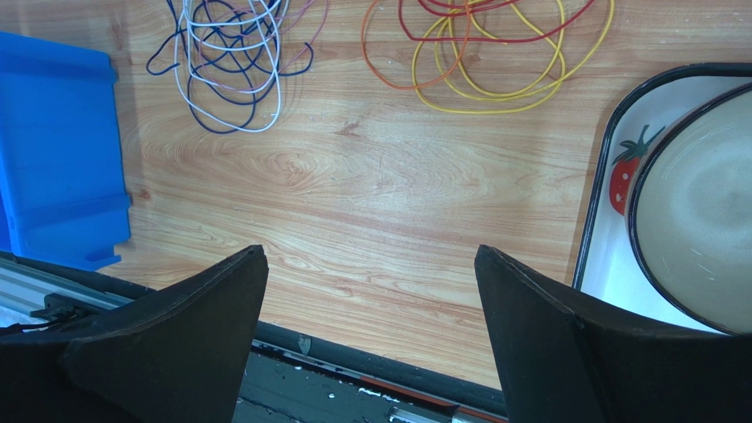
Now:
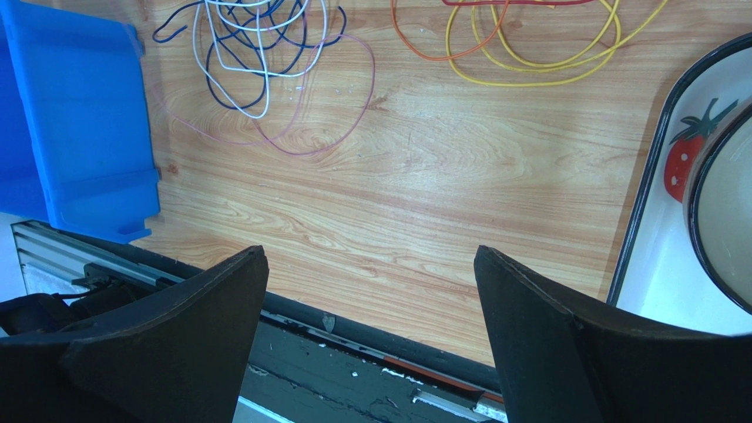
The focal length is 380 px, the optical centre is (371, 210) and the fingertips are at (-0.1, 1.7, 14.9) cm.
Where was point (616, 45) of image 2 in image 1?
[562, 78]
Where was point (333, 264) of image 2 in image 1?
[309, 286]
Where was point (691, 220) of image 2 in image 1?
[631, 229]
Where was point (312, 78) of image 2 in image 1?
[286, 105]
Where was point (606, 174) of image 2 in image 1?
[560, 193]
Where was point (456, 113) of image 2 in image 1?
[423, 138]
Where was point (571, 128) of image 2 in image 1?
[528, 151]
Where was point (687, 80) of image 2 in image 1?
[623, 108]
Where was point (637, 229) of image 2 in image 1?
[589, 242]
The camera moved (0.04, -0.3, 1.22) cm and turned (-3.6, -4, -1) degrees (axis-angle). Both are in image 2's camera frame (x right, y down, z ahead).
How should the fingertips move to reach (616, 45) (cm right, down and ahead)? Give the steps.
In image 1: (562, 78)
Lens distortion: small
With the camera's turn undone = (562, 78) rotated by (3.6, 4, 1) degrees = (604, 49)
Disparity in x = 604 - 616 = -12 px
Pixels from centre = 604 - 371 = 233 px
Depth = (focal length * move right - pixels from centre * move ahead) / disparity = (380 * 0.04 - 233 * 1.22) / (-12) = (15.2 - 284.26) / (-12) = -269.06 / (-12) = 22.4 cm
Right of the camera: about 14.7 cm
Down from the camera: about -9.8 cm
From the fingertips = (right, down, depth) - fingertips = (14.7, -9.8, 22.4) - (-0.1, 1.7, 14.9) = (14.8, -11.5, 7.5) cm
Between the fingers? no
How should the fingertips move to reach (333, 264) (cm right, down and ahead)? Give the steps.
In image 1: (309, 286)
Lens distortion: small
With the camera's turn undone = (309, 286) rotated by (3.6, 4, 1) degrees = (335, 260)
Disparity in y = 260 - 264 = -4 px, too small to triangulate
Estimated depth: about 36.0 cm
Right of the camera = (x - centre x) * depth / focal length = (333 - 371) * 36.0 / 380 = -3.6 cm
Down from the camera = (y - centre y) * depth / focal length = (264 - 210) * 36.0 / 380 = 5.1 cm
From the fingertips = (right, down, depth) - fingertips = (-3.6, 5.1, 36.0) - (-0.1, 1.7, 14.9) = (-3.5, 3.4, 21.1) cm
Between the fingers? no
